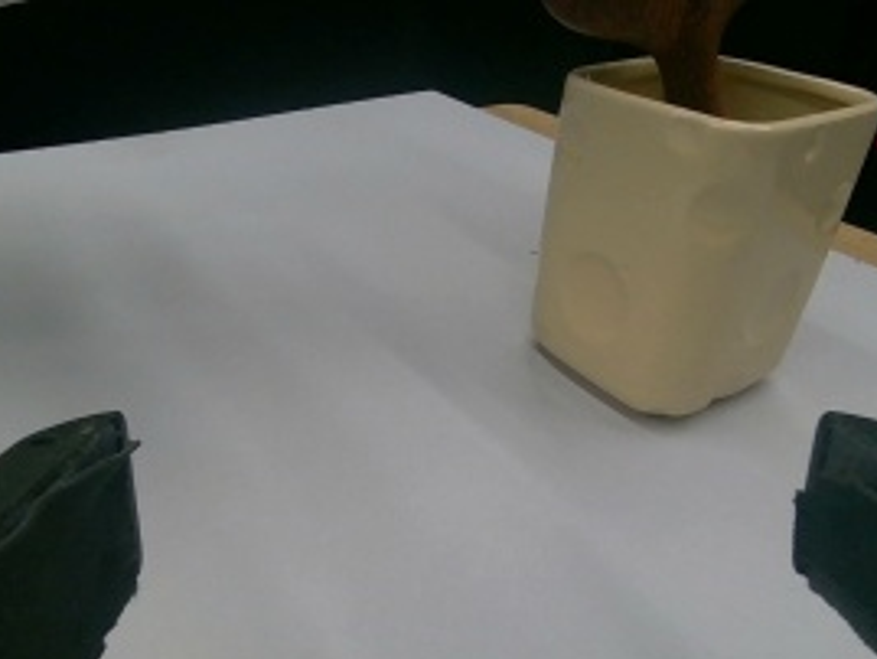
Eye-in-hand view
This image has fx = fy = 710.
[request] Any idea how wide the cup is? Tell me briefly.
[reply] The breadth of the cup is about 9.9cm.
[request] Give the 3D distance separating the cup at pixel (x=696, y=229) and the brush handle at pixel (x=692, y=50). Use a full sentence.
[reply] Going straight from the cup to the brush handle covers 6.6cm.
[request] Find the distance between the brush handle and the camera. Tell me briefly.
[reply] The brush handle sits 23.1cm from the camera.
